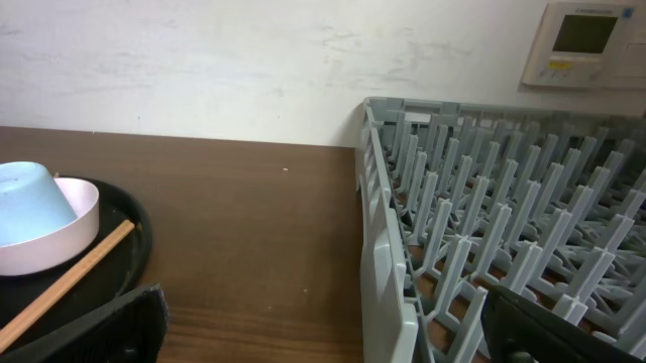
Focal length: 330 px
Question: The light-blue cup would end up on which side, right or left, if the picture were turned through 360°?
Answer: left

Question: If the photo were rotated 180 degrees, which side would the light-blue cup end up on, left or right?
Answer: right

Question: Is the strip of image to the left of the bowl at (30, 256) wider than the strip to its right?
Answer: no

